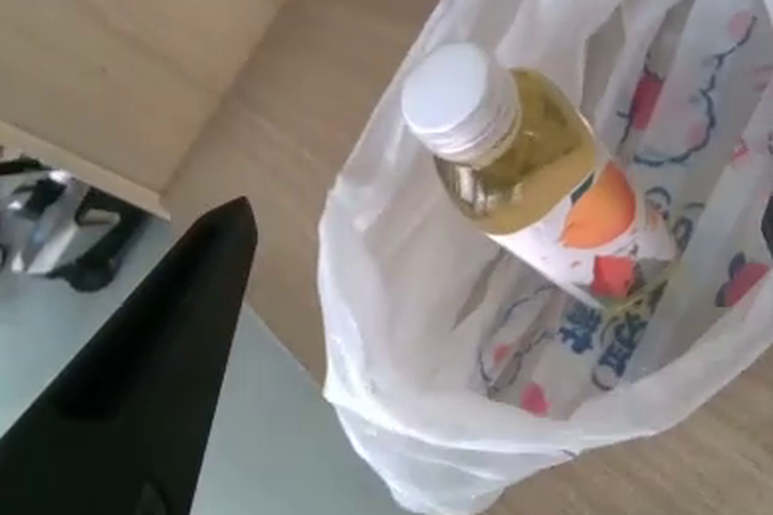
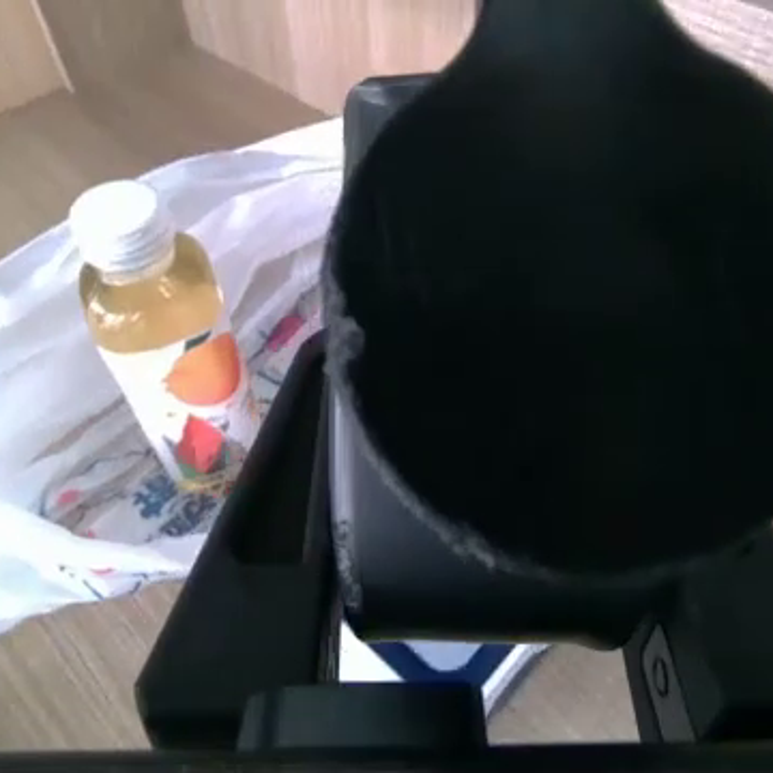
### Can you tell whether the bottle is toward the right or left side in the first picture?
right

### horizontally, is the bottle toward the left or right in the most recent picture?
left

